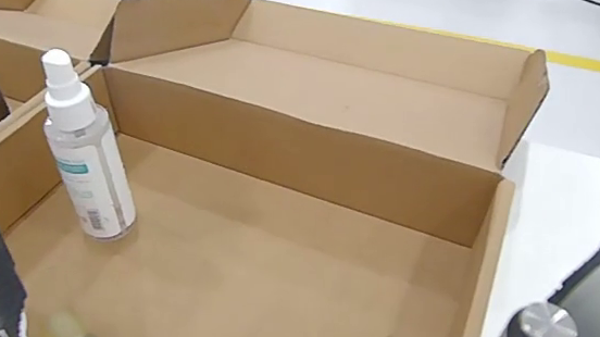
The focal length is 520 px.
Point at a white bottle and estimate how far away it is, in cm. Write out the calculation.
Location: (78, 130)
Edges: (53, 155), (114, 133)
Span in the image = sqrt((114 - 53)^2 + (155 - 133)^2) = 65 px
Actual span: about 4.0 cm
Distance = focal length * actual span / span in the image = 520 * 4.0 / 65 = 32.0 cm
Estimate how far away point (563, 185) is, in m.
0.41
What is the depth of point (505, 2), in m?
2.11
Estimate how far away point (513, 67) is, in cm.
50.3
